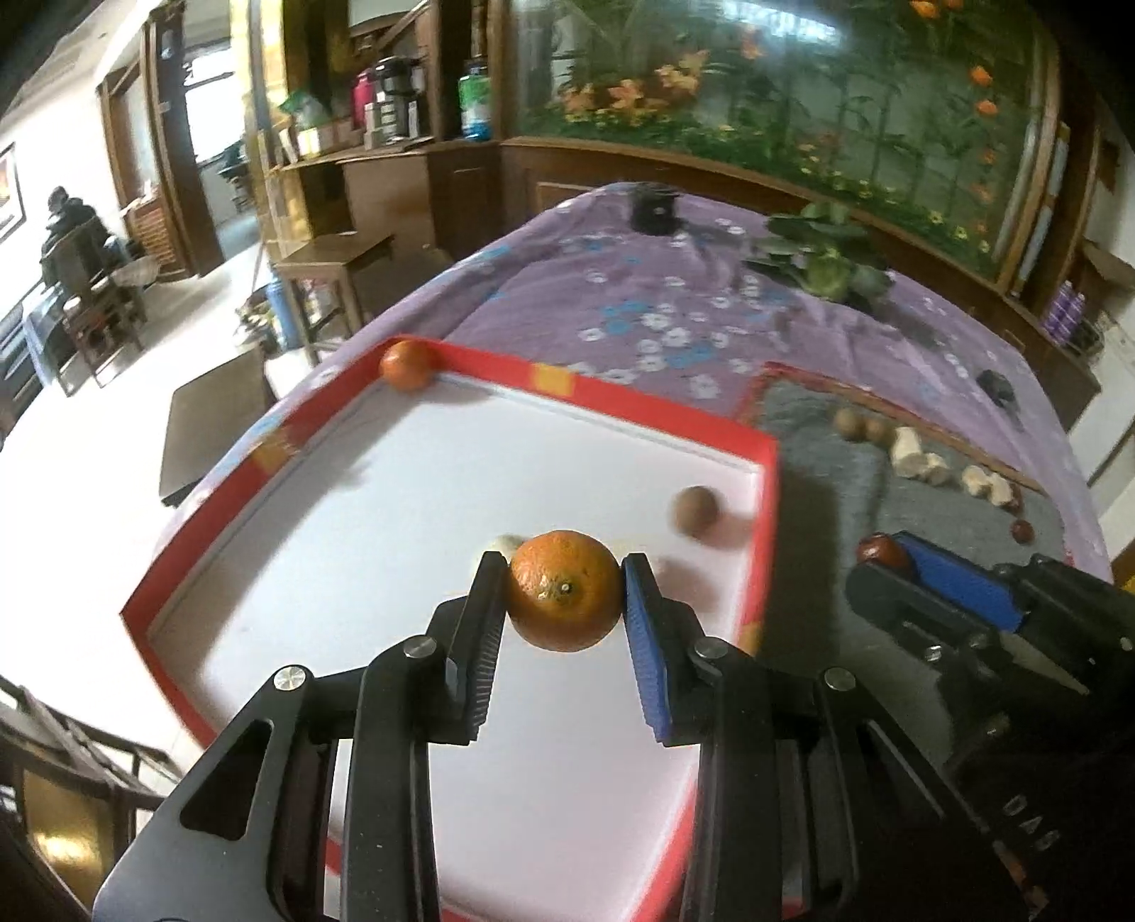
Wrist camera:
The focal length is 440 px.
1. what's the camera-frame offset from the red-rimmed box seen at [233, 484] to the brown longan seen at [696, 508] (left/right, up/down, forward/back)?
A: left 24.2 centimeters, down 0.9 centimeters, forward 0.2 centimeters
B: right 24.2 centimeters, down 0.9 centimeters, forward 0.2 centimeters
B
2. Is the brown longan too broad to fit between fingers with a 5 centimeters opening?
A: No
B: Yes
A
